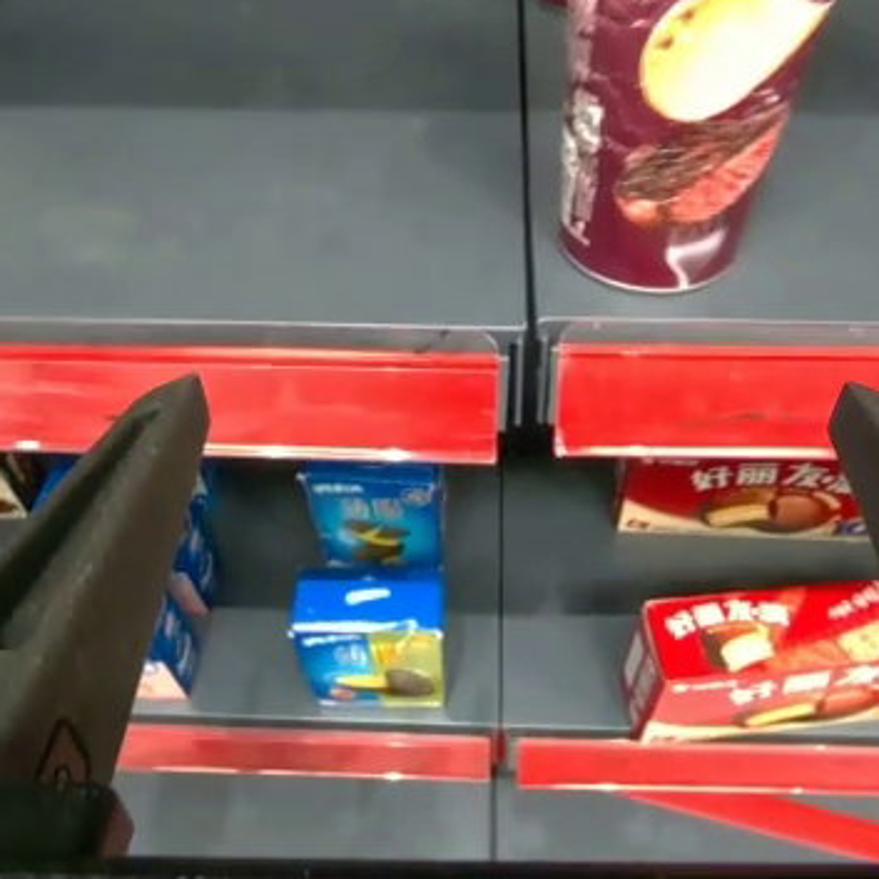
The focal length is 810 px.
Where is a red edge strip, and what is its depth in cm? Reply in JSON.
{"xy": [656, 397], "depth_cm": 27.0}
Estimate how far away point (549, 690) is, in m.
0.605
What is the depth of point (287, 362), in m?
0.279
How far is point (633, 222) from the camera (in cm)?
25.9
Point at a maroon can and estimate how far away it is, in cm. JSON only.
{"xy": [688, 48], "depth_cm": 21.5}
